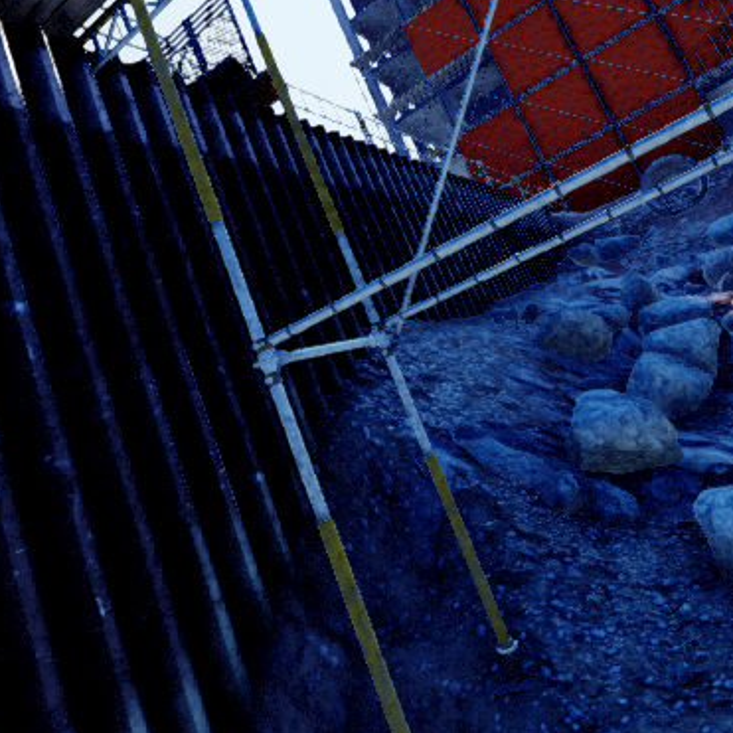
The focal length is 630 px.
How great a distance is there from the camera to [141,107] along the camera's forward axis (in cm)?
735

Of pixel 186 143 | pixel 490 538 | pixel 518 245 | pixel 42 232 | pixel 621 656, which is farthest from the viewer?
pixel 518 245

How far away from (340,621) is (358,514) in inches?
43.5

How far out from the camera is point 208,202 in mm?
3975

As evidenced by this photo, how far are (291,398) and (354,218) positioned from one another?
14.3 ft

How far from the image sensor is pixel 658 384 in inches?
348

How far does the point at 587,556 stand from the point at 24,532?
4616mm

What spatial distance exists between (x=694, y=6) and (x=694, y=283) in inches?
837

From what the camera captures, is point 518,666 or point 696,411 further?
point 696,411

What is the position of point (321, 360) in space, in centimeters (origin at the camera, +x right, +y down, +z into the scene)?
(-60, -13, 844)

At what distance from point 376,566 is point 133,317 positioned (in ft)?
11.3

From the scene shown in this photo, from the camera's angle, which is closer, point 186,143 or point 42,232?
point 186,143

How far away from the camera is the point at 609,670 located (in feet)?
15.9

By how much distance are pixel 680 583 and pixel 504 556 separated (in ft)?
4.80

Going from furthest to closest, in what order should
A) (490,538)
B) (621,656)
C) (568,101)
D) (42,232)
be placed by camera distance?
(568,101)
(490,538)
(42,232)
(621,656)

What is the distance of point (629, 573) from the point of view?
5704mm

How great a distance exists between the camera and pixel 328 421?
7.94m

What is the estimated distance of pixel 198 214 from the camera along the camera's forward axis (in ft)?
24.0

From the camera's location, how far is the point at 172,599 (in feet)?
18.3

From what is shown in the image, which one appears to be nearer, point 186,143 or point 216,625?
point 186,143

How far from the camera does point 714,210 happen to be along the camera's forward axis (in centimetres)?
1964

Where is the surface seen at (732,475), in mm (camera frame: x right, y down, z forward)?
(3694, 1040, 6631)

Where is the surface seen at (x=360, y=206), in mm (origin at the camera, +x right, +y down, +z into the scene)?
(-105, -2955, 11180)
